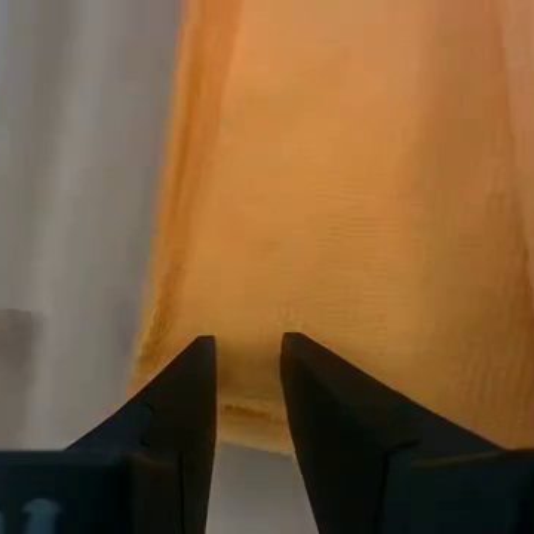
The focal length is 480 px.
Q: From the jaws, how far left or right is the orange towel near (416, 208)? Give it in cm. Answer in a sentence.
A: Measured sideways from the fingers, the position of the orange towel near (416, 208) is 3.9 cm right.
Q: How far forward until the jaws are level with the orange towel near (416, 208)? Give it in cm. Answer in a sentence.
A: The forward distance from the fingertips along the tool axis to the orange towel near (416, 208) is 1.2 cm.
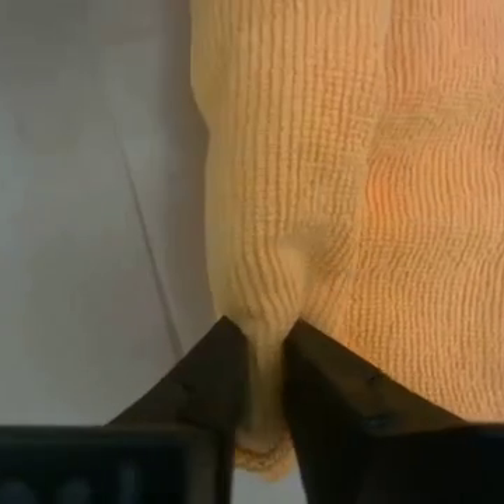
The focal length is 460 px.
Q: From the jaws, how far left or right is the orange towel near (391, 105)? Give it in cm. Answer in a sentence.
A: Measured sideways from the fingers, the position of the orange towel near (391, 105) is 3.7 cm right.
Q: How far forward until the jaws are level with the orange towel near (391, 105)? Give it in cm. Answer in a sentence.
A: The forward distance from the fingertips along the tool axis to the orange towel near (391, 105) is 3.1 cm.
